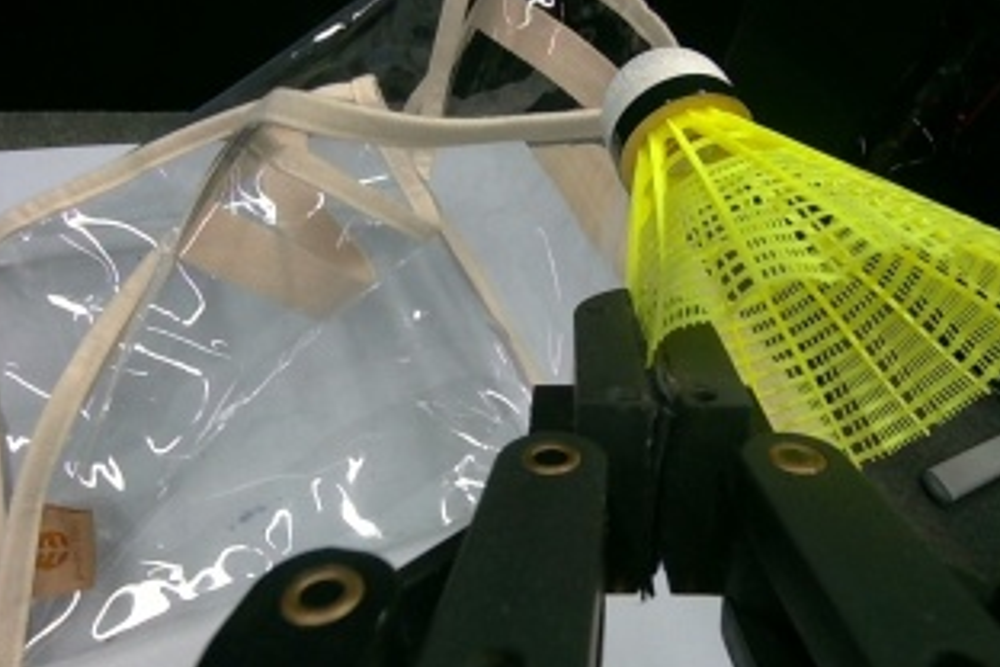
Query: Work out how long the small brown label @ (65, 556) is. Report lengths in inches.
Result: My estimate is 1in.
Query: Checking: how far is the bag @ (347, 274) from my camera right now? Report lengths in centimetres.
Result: It's roughly 30cm from the lens.
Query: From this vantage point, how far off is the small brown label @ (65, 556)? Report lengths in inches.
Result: Maybe 10in.
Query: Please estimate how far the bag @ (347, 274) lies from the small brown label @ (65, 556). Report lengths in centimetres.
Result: I'd say 14cm.
